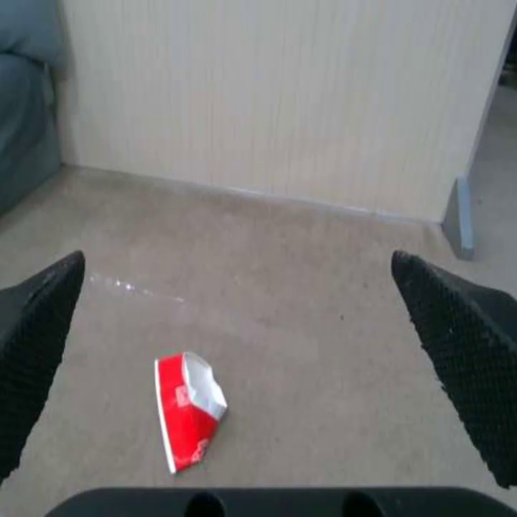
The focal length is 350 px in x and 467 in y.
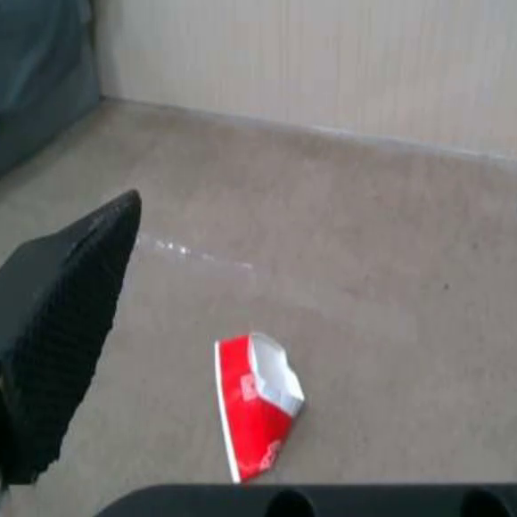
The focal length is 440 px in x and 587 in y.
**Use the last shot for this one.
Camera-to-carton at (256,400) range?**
21 in.

